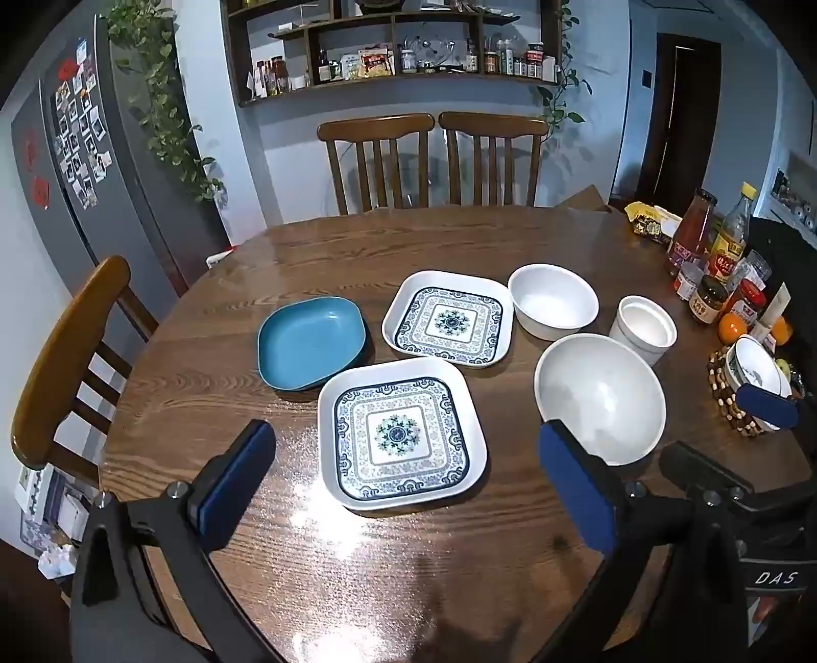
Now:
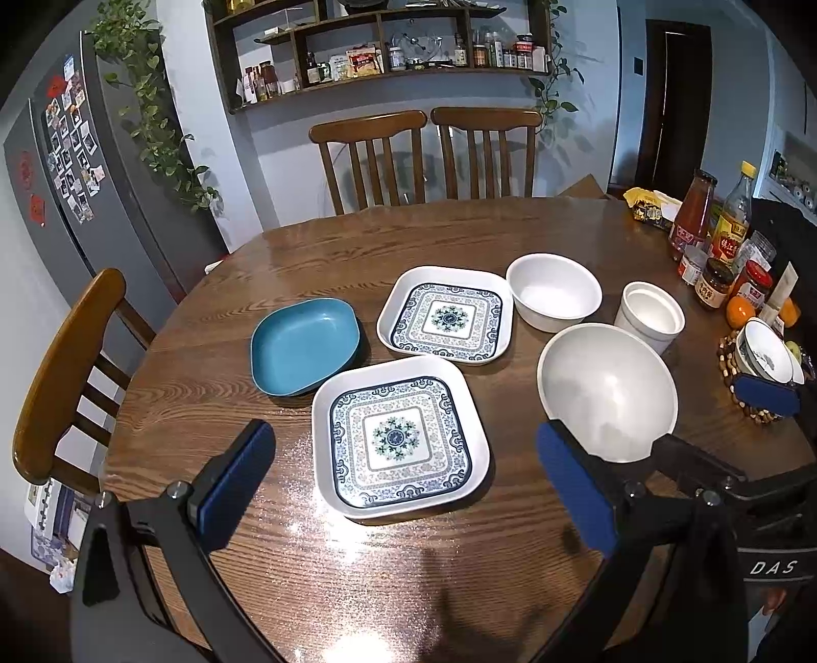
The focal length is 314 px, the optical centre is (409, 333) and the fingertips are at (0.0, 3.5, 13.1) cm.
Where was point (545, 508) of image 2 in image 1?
[537, 506]
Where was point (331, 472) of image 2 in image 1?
[335, 465]
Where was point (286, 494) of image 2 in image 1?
[290, 485]
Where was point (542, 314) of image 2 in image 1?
[540, 323]
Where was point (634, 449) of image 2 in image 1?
[625, 453]
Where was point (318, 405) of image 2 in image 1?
[323, 400]
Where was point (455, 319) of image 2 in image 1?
[457, 323]
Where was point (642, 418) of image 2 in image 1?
[632, 425]
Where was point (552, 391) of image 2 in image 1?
[548, 396]
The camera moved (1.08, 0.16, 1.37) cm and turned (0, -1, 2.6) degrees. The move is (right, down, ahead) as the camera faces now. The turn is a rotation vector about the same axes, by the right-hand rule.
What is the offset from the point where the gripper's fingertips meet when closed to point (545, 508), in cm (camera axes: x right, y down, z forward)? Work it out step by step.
Match in image 1: (537, 506)
Lens distortion: too large to triangulate
Estimated depth ≈ 21.3 cm
Right of the camera ≈ 11.3 cm
Down from the camera ≈ 14.5 cm
From the fingertips = (right, down, depth) − fingertips = (11.3, 14.5, 21.3) − (0.0, 3.5, 13.1) = (11.3, 11.0, 8.2) cm
Between the fingers? no
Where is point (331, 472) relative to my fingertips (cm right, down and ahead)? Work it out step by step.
Match in image 1: (335, 465)
Lens distortion: too large to triangulate
Estimated depth ≈ 25.5 cm
Right of the camera ≈ -7.0 cm
Down from the camera ≈ 12.4 cm
From the fingertips = (right, down, depth) − fingertips = (-7.0, 12.4, 25.5) − (0.0, 3.5, 13.1) = (-7.0, 8.9, 12.4) cm
Between the fingers? no
